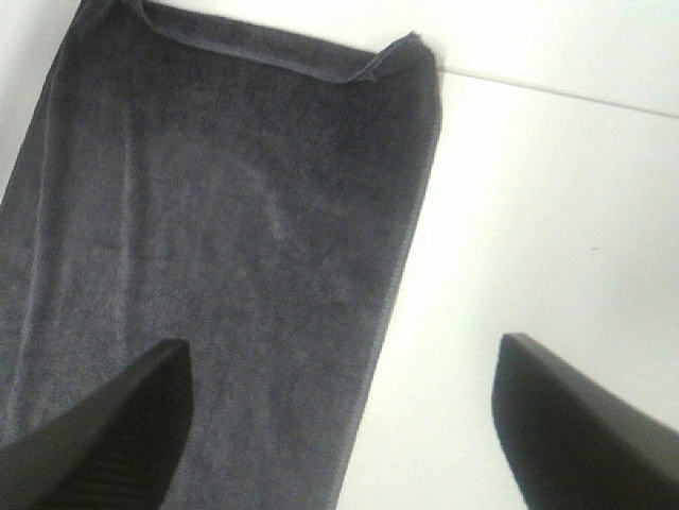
distance between the surface at (168, 363) and the surface at (632, 60): 0.342 meters
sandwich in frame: no
towel position in the image: (213, 235)
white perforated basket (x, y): no white perforated basket in view
